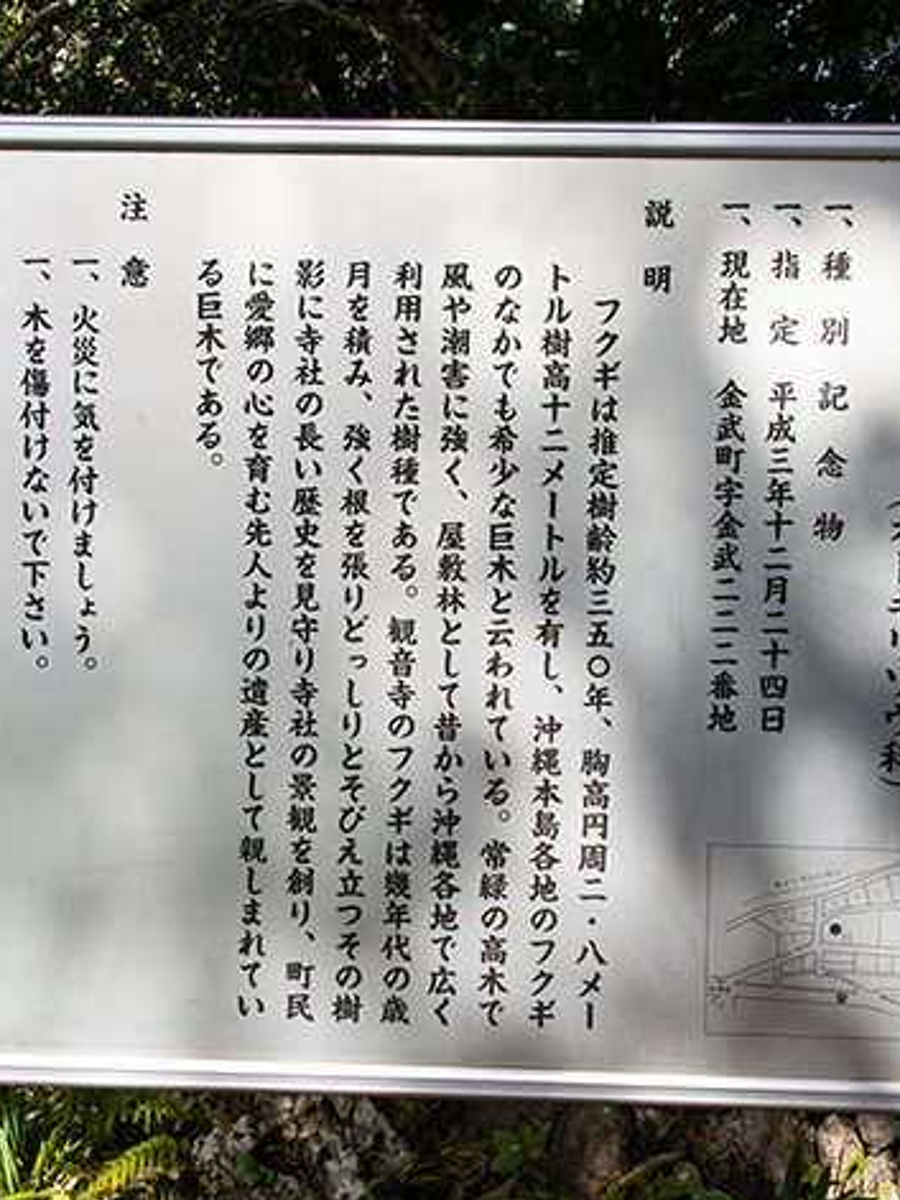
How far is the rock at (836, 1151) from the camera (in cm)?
289.3
